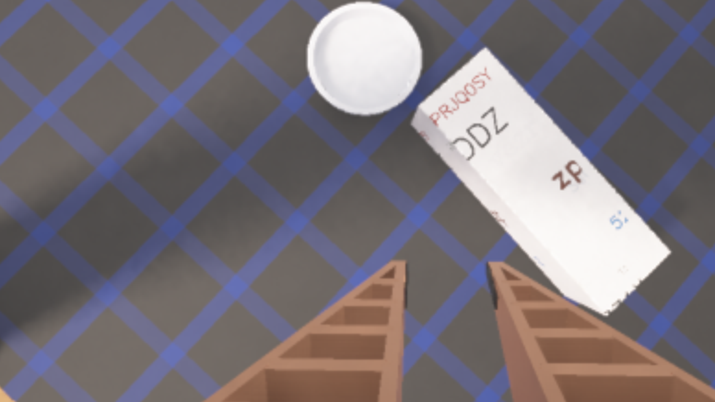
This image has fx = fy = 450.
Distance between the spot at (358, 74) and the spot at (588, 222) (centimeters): 16.1
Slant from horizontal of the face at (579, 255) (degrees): 0
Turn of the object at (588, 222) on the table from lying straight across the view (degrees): 48
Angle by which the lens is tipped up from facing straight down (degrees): 3
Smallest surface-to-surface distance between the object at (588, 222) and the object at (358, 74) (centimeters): 1.3
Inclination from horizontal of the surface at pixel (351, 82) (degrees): 0
